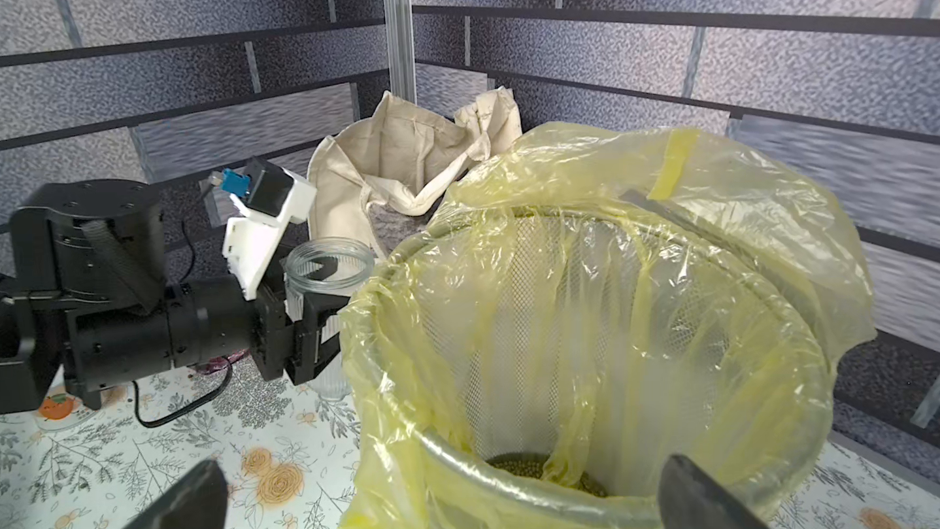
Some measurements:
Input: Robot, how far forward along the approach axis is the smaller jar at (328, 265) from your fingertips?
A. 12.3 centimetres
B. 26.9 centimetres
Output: B
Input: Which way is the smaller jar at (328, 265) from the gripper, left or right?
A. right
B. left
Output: B
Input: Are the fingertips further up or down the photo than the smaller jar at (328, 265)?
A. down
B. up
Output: A
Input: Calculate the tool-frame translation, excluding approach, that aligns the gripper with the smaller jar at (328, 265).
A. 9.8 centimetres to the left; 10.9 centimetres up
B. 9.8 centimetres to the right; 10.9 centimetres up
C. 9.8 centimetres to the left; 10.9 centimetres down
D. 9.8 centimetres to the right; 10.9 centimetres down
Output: C
